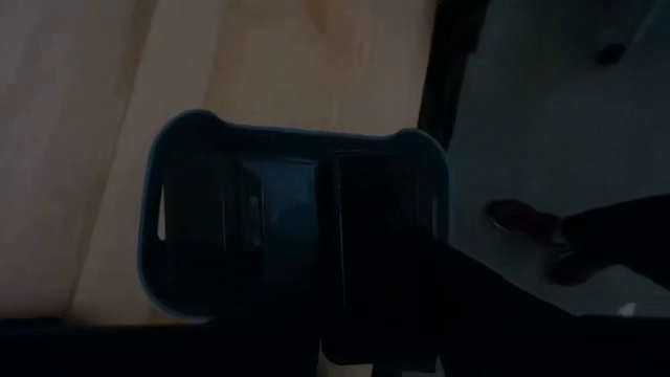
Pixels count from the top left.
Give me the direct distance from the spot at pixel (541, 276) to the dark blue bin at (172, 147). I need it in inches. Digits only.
49.9
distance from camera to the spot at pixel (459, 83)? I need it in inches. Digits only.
9.2
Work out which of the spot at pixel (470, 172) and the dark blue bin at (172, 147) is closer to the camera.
dark blue bin at (172, 147)
